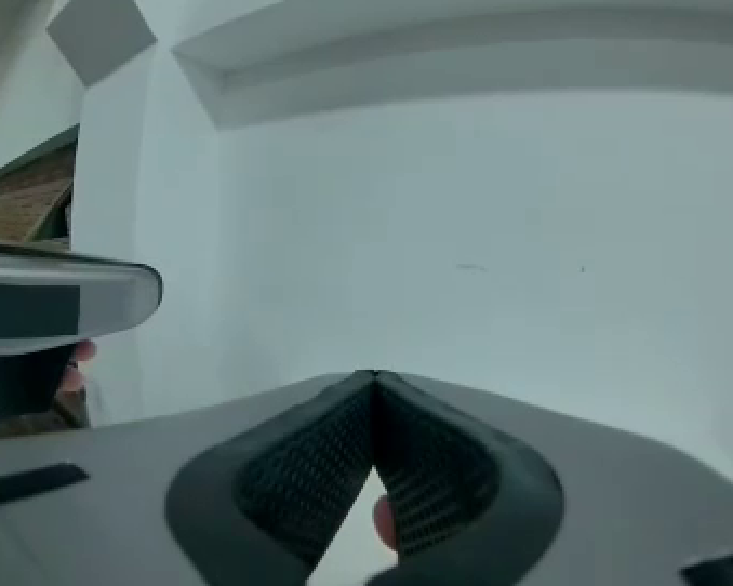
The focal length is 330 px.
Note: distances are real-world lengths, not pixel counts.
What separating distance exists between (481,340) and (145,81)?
0.80m

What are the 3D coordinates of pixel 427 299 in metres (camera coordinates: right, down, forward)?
(0.098, 0.012, 0.536)

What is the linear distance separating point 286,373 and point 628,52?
85.3cm

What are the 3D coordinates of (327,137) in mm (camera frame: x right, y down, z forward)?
(-76, -284, 555)

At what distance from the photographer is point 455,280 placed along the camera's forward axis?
510 millimetres

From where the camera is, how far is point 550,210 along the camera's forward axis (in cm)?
43.0

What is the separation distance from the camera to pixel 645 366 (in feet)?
1.35

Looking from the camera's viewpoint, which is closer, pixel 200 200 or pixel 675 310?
pixel 675 310

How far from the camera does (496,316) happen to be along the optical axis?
494 mm

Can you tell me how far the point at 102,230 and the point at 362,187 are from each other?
58.5 centimetres

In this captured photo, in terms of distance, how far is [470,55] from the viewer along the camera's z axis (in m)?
0.42

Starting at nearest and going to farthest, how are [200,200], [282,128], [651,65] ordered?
[651,65] < [282,128] < [200,200]

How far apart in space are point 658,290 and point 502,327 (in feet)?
0.80

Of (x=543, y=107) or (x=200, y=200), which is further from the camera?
(x=200, y=200)

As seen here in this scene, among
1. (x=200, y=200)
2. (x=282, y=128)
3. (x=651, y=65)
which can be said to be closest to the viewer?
(x=651, y=65)

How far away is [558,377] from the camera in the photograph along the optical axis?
0.47m

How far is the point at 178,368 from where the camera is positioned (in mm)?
688

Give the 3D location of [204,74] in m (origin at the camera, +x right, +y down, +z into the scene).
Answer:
(-0.381, -0.469, 0.588)

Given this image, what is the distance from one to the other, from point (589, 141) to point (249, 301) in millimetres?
702

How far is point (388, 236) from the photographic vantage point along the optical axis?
54.3 cm

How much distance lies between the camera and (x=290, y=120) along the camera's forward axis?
582 mm

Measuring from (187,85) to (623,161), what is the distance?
33.06 inches

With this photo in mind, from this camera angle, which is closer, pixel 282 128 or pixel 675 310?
pixel 675 310
